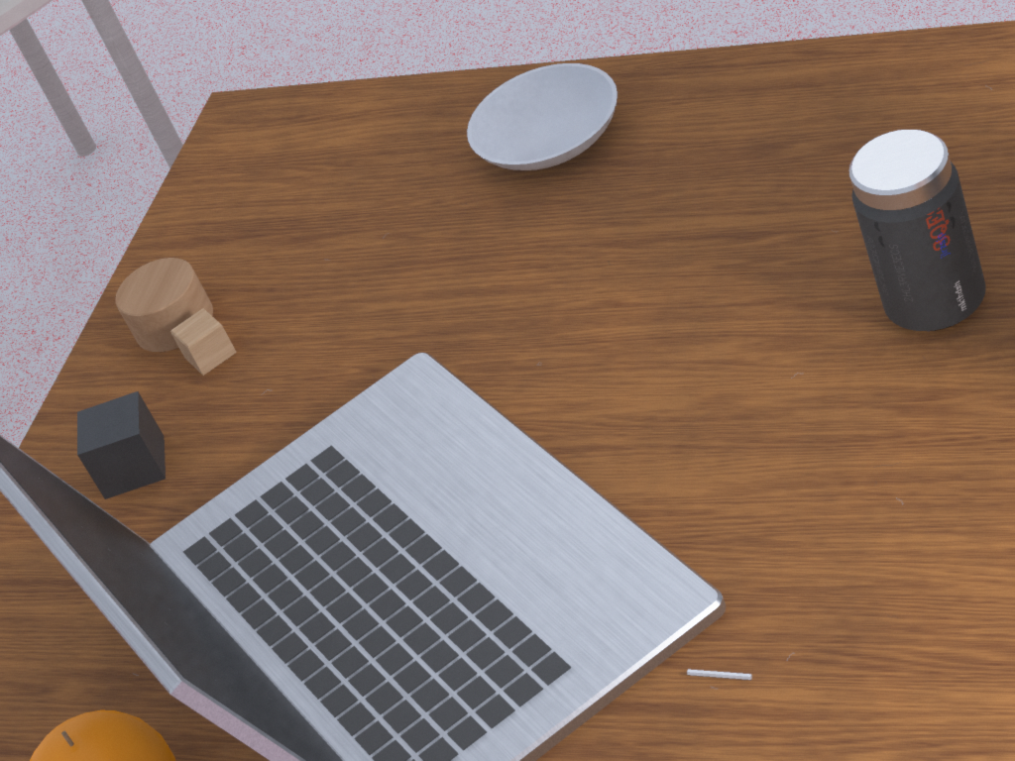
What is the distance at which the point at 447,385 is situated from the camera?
1.489m

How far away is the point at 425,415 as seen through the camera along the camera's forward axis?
4.841 ft

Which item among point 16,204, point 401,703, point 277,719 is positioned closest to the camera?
point 277,719

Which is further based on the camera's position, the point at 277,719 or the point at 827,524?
the point at 827,524

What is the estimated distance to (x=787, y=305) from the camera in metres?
1.462

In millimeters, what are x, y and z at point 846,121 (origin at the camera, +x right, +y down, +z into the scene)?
(220, -168, 1572)

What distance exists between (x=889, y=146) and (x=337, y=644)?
41.7 cm

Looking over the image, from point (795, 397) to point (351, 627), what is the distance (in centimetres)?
28.8

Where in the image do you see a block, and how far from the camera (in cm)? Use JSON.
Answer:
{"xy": [121, 445], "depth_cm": 150.7}

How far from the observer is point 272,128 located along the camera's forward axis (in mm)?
1779

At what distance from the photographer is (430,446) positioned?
4.771ft

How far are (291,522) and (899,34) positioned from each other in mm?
532

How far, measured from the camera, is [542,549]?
1362 millimetres

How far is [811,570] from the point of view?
130.4 cm

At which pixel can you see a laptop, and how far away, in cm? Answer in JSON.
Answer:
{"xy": [387, 585], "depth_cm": 137.9}

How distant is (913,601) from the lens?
126.6 centimetres

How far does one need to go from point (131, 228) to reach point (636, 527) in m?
1.932

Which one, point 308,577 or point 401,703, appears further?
point 308,577

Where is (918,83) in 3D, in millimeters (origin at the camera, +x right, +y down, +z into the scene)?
(267, -193, 1576)
